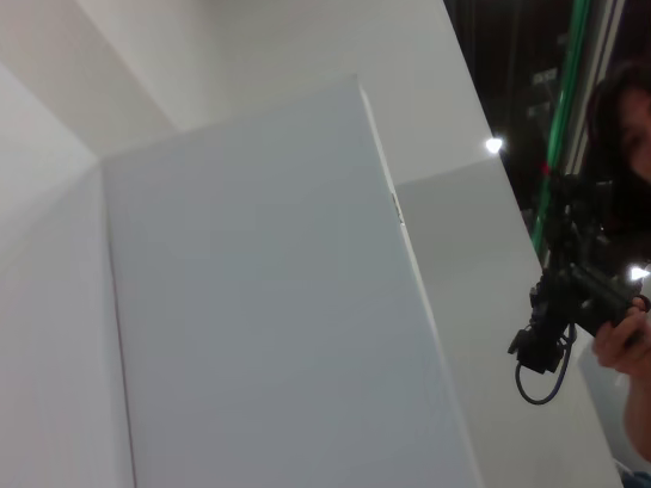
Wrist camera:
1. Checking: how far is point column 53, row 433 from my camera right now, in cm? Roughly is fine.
71 cm
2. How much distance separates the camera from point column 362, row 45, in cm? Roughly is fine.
260 cm
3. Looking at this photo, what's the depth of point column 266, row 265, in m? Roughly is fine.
0.94 m
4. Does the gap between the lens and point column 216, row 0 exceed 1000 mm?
yes
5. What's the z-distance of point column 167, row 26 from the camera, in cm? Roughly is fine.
206 cm
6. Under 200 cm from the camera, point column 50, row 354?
yes
